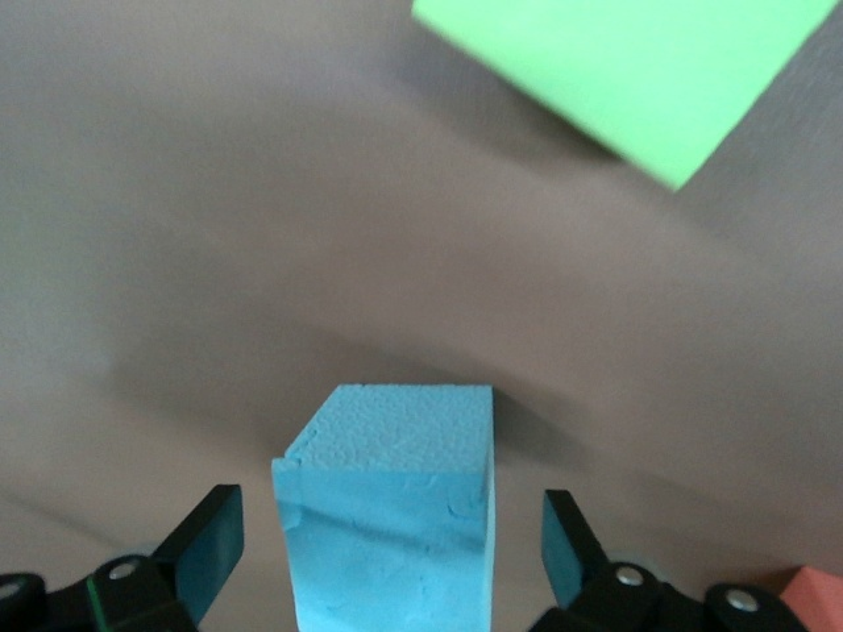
Which way could the orange block at 812,593 slide in the image and risk hitting the light blue block at 385,483, right or left? -> left
Which of the orange block at 812,593 or the green block at 656,78 would a ball rolled straight from the camera at constant speed hit first, if aimed at each in turn? -> the green block
Should a rope on the orange block at 812,593 be pulled rightwards to centre it in the frame? -> no
After a horizontal flip of the image, would the light blue block at 385,483 sit on the right side of the green block at 656,78? -> yes
Suppose the light blue block at 385,483 and the green block at 656,78 were aligned directly in front of the lens, one behind the other. Which would be hidden, the light blue block at 385,483 or the green block at 656,78? -> the light blue block
Reading the image from its top edge downward, does the light blue block at 385,483 come before the orange block at 812,593? -> yes
